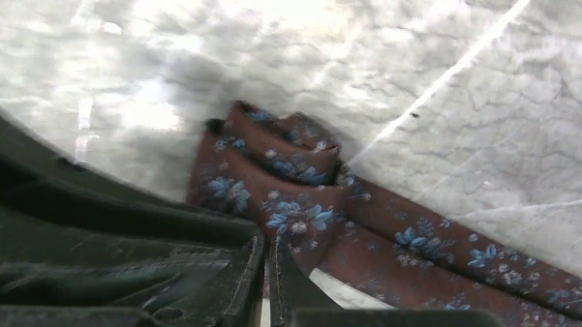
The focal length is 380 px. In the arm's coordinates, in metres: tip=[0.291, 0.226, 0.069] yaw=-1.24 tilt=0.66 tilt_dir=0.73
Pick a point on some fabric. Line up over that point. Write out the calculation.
Fabric: pixel (268, 169)
Where the gripper would land: (300, 206)
Error right in the image ≈ -0.002 m
Error up in the image ≈ 0.027 m
Image right, in the arm's axes = (cos(yaw), sin(yaw)) = (cos(-1.24), sin(-1.24)) = (0.325, -0.946)
Image up, in the arm's axes = (-sin(yaw), cos(yaw)) = (0.946, 0.325)
Move = error right · image right + error up · image up = -0.002 · (0.325, -0.946) + 0.027 · (0.946, 0.325) = (0.025, 0.011) m
Target = tip + move = (0.291, 0.226) + (0.025, 0.011) = (0.316, 0.237) m
Distance to move = √(0.025² + 0.011²) = 0.027 m
Lined up before the move (within 0.02 m)? 0.027 ≥ 0.02, so no
